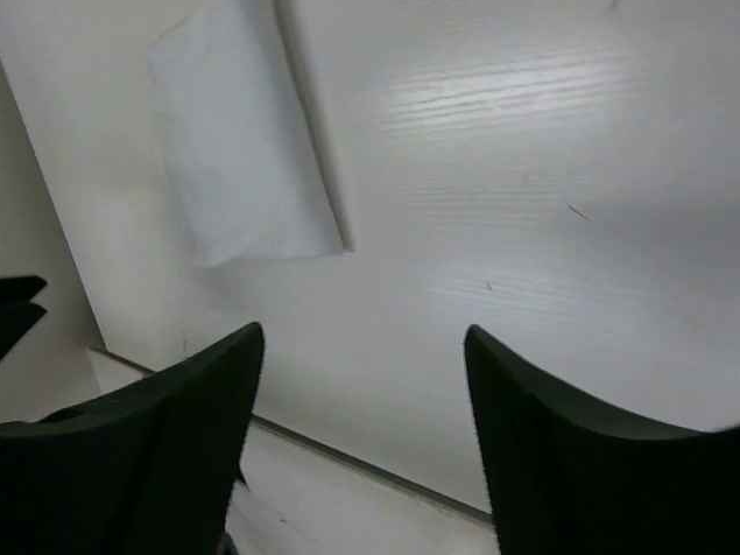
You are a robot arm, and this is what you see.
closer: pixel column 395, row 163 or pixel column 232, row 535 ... Pixel column 395, row 163.
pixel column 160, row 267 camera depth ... 54.6 cm.
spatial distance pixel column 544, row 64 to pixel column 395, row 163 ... 10.5 cm.
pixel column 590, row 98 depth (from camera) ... 21.5 cm.
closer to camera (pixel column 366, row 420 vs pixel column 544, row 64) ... Pixel column 544, row 64.
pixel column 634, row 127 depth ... 20.8 cm.
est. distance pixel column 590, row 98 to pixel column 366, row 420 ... 30.7 cm.
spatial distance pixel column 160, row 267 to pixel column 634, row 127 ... 50.6 cm.
